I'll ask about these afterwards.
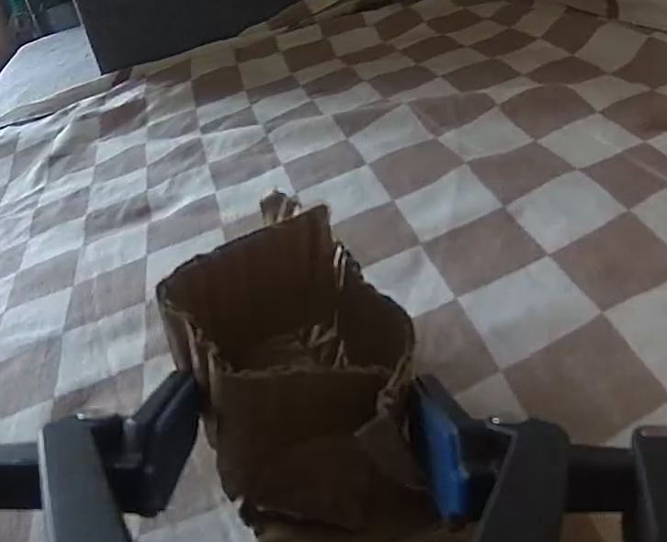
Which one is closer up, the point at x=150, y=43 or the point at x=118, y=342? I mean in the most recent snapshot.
point at x=118, y=342
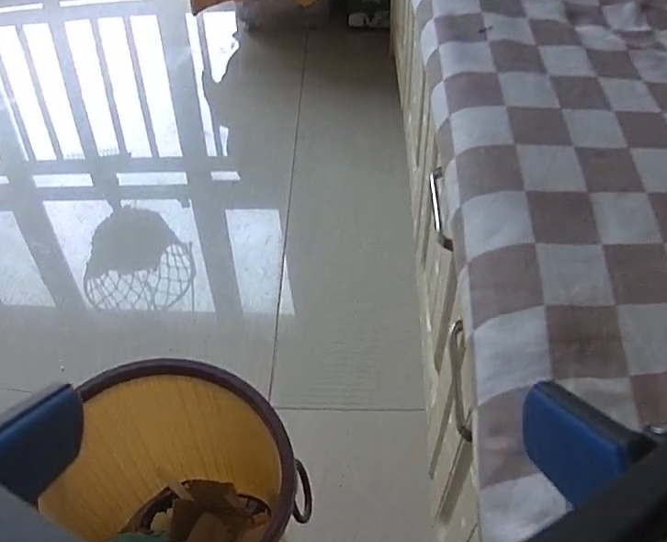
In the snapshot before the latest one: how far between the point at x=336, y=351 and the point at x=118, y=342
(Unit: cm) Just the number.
13.1
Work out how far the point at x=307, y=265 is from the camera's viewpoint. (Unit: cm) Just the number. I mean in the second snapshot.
110.4
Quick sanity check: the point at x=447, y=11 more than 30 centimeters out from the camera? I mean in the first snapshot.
yes
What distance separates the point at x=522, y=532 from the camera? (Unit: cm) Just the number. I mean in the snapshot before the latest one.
6.8
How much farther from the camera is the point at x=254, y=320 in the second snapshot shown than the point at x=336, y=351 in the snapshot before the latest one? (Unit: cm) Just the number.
86.2
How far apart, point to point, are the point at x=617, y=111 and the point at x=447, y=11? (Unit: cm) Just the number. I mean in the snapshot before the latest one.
26.1
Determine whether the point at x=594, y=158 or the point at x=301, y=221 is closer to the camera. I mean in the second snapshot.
point at x=594, y=158
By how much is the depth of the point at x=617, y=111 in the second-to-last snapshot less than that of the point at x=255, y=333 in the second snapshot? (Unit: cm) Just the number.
69.9
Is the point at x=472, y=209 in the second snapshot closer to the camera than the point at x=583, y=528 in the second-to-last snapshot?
no
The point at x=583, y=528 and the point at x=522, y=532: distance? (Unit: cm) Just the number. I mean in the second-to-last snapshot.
7.9
